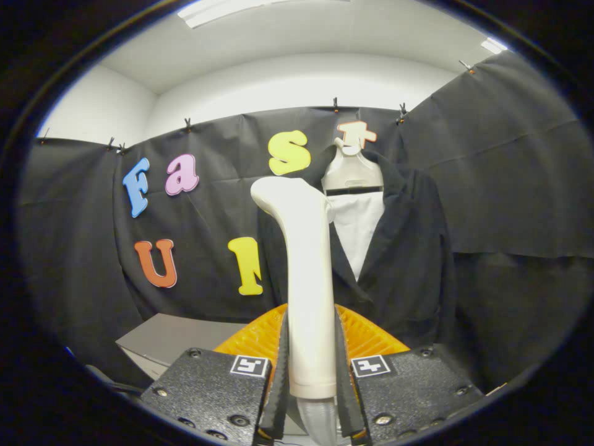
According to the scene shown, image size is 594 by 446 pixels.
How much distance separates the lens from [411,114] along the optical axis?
2.312 feet

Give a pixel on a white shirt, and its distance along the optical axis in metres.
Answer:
[358, 232], 0.360 metres

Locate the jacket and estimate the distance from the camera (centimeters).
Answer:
[409, 248], 33.9 centimeters

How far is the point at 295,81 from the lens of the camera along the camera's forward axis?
84.4 centimetres

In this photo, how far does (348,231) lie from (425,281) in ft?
0.665

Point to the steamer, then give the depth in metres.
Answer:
(307, 278), 0.119 metres

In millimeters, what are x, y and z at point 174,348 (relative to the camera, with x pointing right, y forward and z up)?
(-366, 363, -400)

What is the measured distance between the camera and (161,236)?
0.828 m

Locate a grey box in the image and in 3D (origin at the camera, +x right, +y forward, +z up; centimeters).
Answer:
[174,337], at (-39.8, 42.1, -40.0)

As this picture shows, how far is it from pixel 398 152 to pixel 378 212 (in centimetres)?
74.8

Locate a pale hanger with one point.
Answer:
[351,170]

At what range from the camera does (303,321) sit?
0.339 ft

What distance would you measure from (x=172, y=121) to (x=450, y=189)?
1404mm

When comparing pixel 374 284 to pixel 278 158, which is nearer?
pixel 374 284

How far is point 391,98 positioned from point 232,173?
40.58 inches

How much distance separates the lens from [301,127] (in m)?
0.847

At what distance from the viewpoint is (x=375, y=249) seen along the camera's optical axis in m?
0.338

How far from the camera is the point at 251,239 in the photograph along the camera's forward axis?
85.1 cm

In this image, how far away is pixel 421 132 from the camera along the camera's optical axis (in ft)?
2.206

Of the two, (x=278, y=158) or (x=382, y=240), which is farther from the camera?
(x=278, y=158)

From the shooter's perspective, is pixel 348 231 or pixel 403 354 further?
pixel 348 231

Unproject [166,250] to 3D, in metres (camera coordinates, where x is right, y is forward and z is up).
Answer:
(-0.659, 0.833, -0.151)
